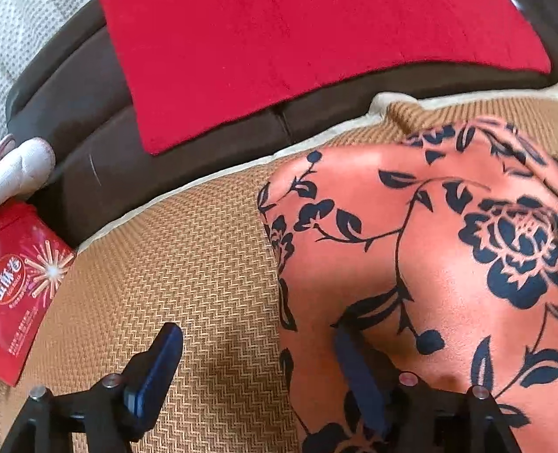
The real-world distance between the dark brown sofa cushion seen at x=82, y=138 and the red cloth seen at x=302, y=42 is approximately 48.2 cm.
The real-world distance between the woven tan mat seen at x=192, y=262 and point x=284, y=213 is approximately 12.7 cm.
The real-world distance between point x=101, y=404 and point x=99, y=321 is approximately 25.9 cm.
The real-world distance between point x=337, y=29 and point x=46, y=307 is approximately 69.1 cm.
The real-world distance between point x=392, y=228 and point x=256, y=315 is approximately 11.6 cm.
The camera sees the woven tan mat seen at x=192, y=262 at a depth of 25.6 cm.
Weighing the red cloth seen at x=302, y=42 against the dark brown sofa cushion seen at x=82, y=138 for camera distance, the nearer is the red cloth.
